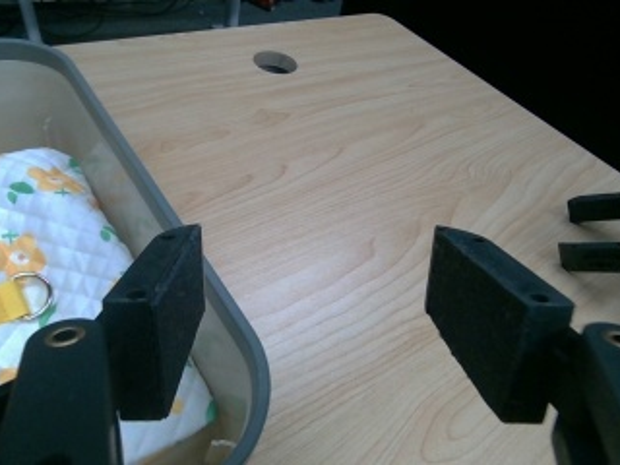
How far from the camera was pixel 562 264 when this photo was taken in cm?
34.5

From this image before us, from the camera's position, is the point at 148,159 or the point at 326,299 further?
the point at 148,159

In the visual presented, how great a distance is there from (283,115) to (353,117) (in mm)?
73

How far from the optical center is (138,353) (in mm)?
68

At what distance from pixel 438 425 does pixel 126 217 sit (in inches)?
8.14

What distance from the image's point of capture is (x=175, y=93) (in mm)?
378

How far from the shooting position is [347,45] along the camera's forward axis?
1.723 feet

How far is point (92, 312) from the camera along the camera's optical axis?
19.5 centimetres

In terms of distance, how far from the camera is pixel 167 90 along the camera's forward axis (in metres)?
0.380

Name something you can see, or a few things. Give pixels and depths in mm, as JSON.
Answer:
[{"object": "bin", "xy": [146, 177], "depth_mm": 184}]

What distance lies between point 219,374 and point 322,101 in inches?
12.51

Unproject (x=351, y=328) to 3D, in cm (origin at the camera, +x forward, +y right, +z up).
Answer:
(26.5, 2.5, -6.0)

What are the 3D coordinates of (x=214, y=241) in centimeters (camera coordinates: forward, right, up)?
(28.2, -6.6, -0.6)

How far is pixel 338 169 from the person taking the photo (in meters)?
0.363

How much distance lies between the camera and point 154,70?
1.293 ft

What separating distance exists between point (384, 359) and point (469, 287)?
183 millimetres

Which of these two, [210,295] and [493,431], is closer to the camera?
[210,295]

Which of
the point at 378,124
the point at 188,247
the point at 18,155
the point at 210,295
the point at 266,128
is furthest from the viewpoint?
the point at 378,124
